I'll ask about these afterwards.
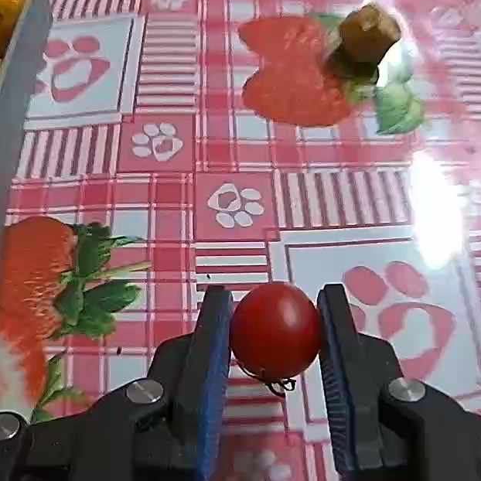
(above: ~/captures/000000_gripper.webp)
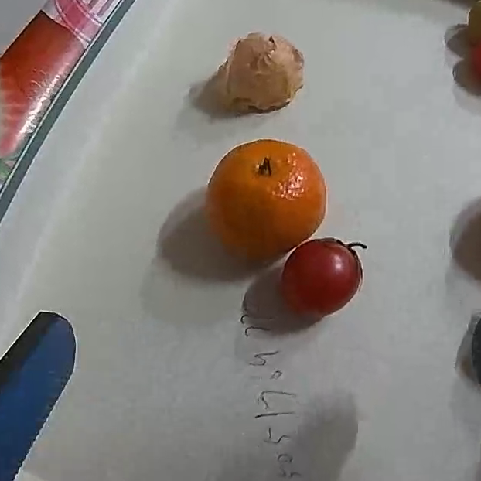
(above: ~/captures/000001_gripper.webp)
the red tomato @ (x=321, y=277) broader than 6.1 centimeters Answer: No.
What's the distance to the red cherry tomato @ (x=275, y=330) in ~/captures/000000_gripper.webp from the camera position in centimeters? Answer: About 10.2 centimeters.
